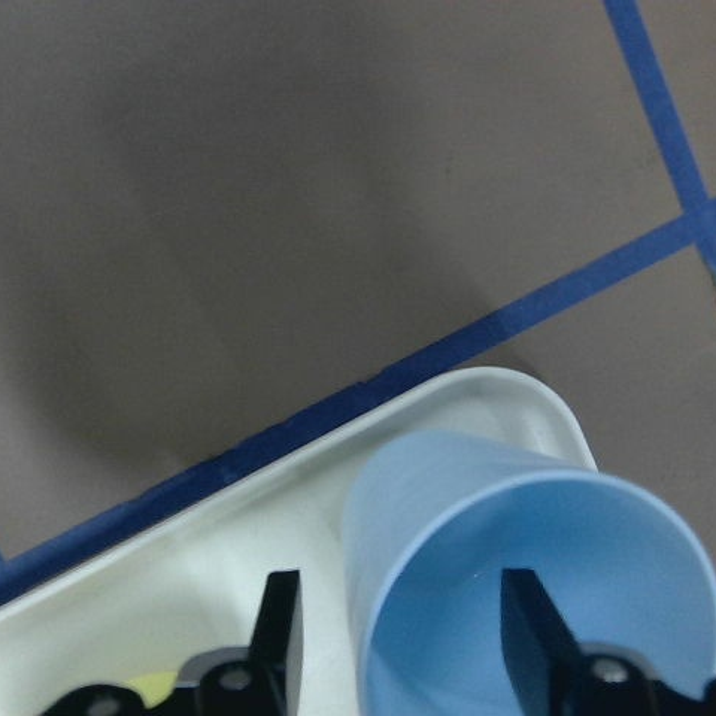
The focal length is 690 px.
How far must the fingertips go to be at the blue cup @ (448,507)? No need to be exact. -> The fingertips are 3 cm from the blue cup @ (448,507).
